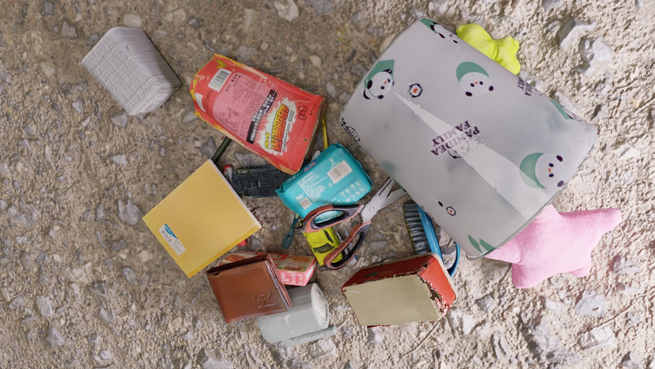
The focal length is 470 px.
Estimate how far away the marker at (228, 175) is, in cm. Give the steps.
Opposite edges: (227, 164), (243, 246)
Physical size across the view ≈ 14.6 cm
Size in pixels = √((243 − 227)² + (246 − 164)²) = 84 px
Depth = focal length × physical size ÷ size in pixels = 470 × 14.6 ÷ 84 = 81.7 cm
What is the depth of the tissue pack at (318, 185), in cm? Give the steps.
Opposite edges: (294, 212), (358, 162)
Physical size across the view ≈ 12.8 cm
Size in pixels = √((358 − 294)² + (212 − 162)²) = 81 px
Depth = focal length × physical size ÷ size in pixels = 470 × 12.8 ÷ 81 = 74.3 cm
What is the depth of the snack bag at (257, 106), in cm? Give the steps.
Opposite edges: (189, 87), (313, 138)
Physical size across the view ≈ 20.8 cm
Size in pixels = √((313 − 189)² + (138 − 87)²) = 134 px
Depth = focal length × physical size ÷ size in pixels = 470 × 20.8 ÷ 134 = 73.0 cm
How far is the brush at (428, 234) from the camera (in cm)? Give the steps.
Opposite edges: (403, 210), (457, 266)
Physical size across the view ≈ 12.2 cm
Size in pixels = √((457 − 403)² + (266 − 210)²) = 78 px
Depth = focal length × physical size ÷ size in pixels = 470 × 12.2 ÷ 78 = 73.5 cm
